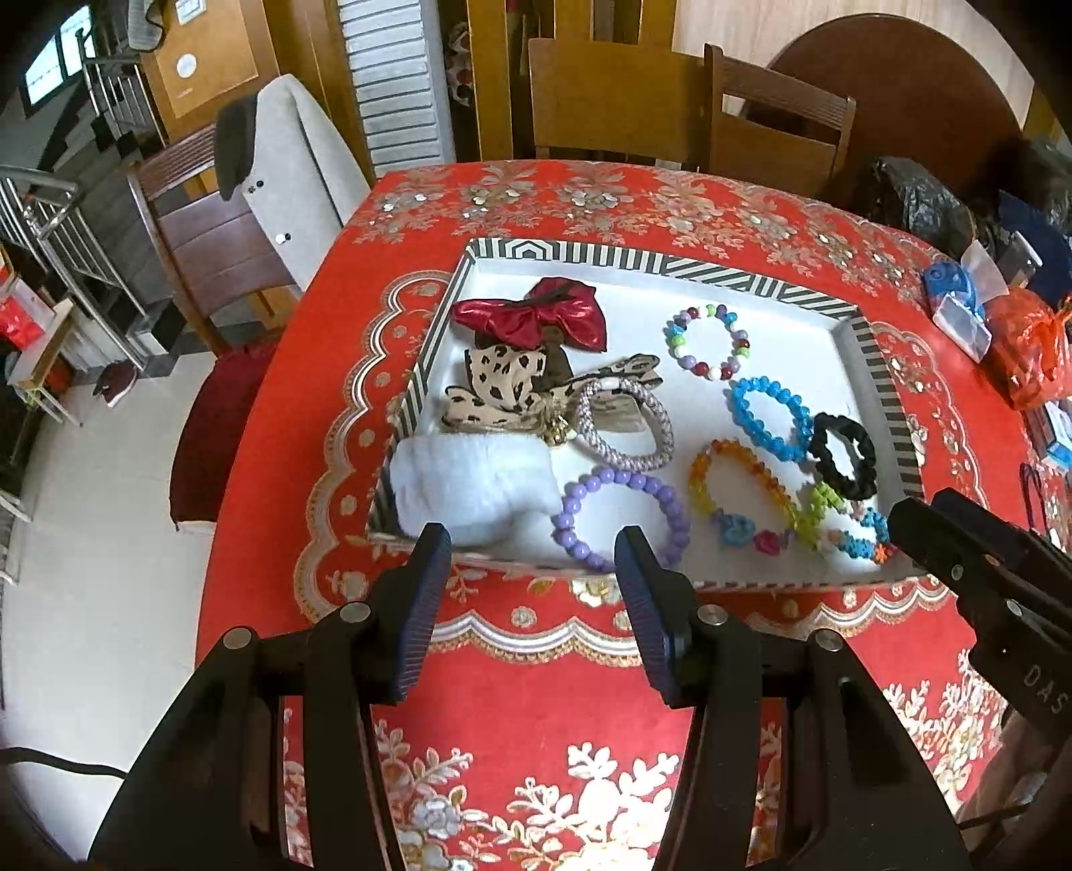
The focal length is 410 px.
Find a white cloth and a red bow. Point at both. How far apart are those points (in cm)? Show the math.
White cloth: pixel (467, 482), depth ~ 18.7 cm
Red bow: pixel (563, 303), depth ~ 25.5 cm
Gap across the image ~ 11.8 cm
Depth gap = 25.5 - 18.7 = 6.8 cm
Distance = sqrt(gap across the image**2 + depth gap**2) = sqrt(11.8**2 + 6.8**2) = 13.6 cm
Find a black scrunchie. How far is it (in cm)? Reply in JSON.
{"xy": [865, 485], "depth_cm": 20.2}
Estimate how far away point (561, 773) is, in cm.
15.2
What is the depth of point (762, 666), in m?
0.06
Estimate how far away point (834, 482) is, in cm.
20.6
